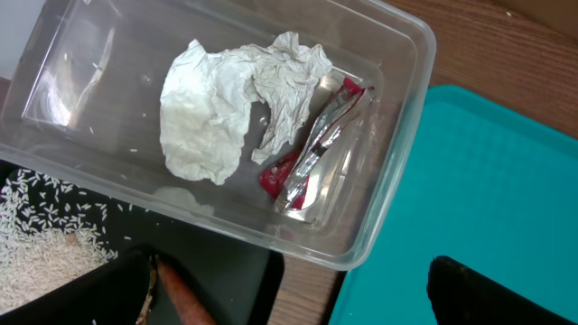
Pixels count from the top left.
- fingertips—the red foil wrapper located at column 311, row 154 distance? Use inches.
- 7 in
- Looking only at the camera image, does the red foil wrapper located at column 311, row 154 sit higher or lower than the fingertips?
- higher
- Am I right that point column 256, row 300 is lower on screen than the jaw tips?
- yes
